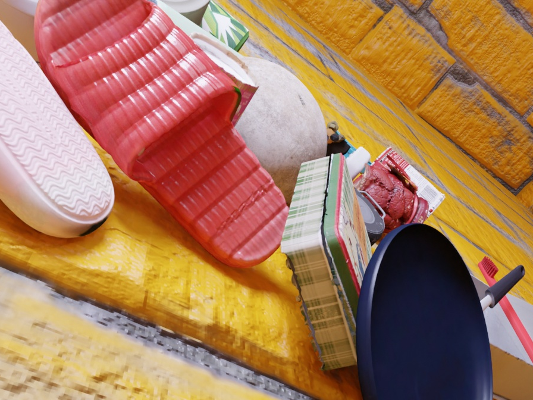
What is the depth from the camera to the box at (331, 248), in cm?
46.9
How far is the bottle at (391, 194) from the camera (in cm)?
74.7
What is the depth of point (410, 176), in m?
0.81
